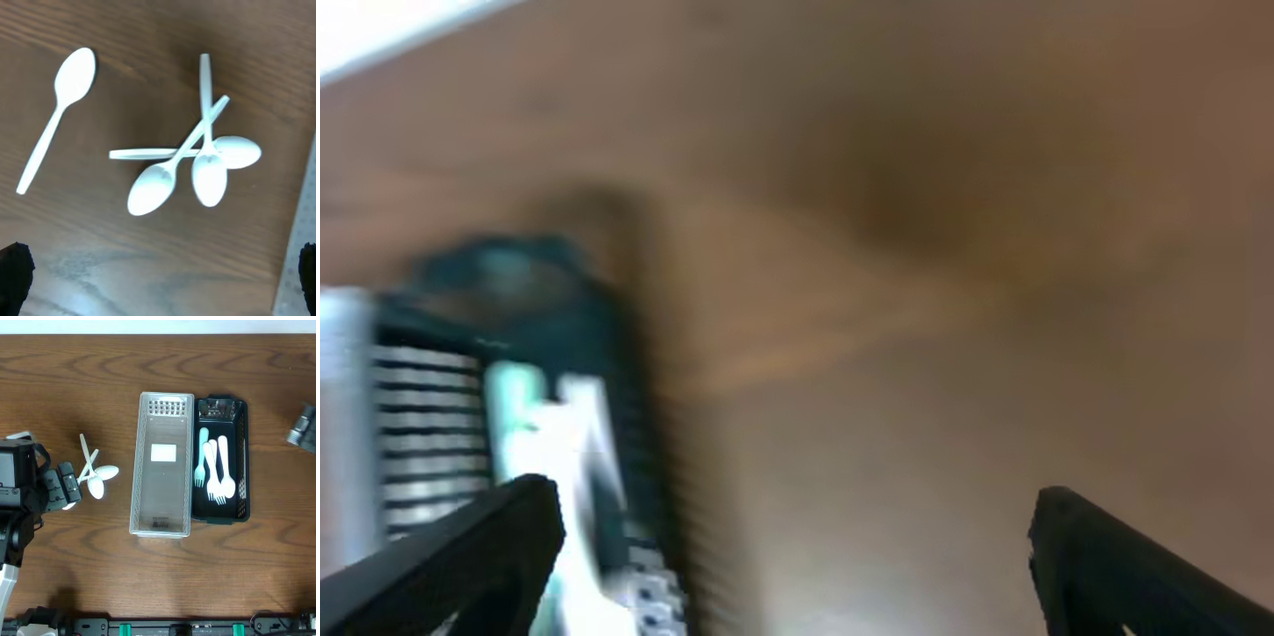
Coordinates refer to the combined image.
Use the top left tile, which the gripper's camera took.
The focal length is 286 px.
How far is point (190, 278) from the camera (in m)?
0.300
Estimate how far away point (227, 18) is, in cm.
34.7
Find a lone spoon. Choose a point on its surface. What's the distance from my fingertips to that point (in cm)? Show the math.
Where the fingertips would meet: pixel (159, 259), depth ≈ 9.5 cm
Lone spoon: pixel (55, 114), depth ≈ 31.0 cm
Ahead = object depth - fingertip depth = 31.0 - 9.5 = 21.5 cm
Right of the fingertips ≈ -11.6 cm
Down from the fingertips ≈ -8.1 cm
Distance = √(ahead² + right² + down²) = √(21.5² + (-11.6)² + (-8.1)²) = 25.7 cm
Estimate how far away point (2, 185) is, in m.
0.296
